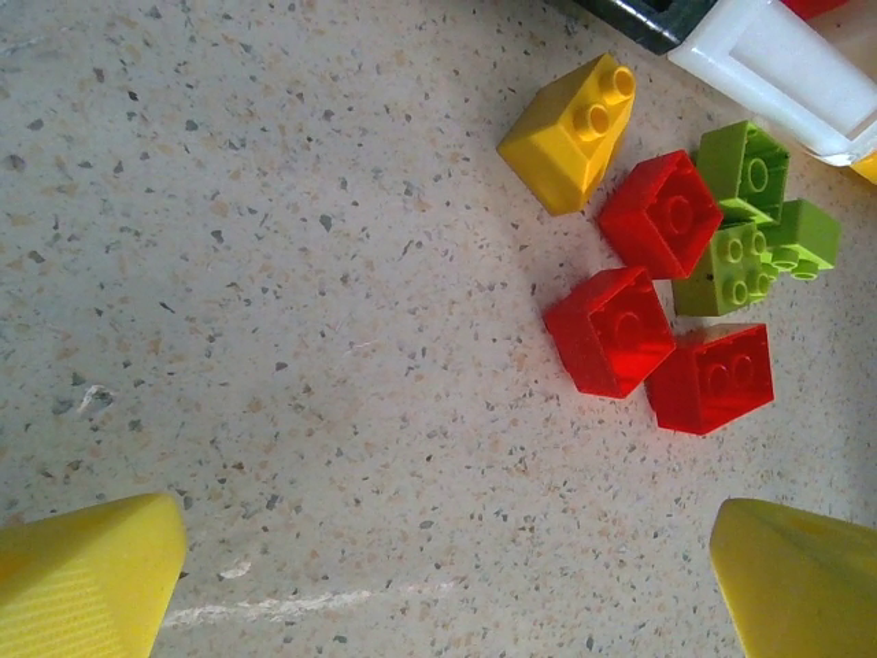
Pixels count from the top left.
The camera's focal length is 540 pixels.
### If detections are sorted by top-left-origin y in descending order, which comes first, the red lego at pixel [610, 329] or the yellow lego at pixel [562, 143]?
the red lego

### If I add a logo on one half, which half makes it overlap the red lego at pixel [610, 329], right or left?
right

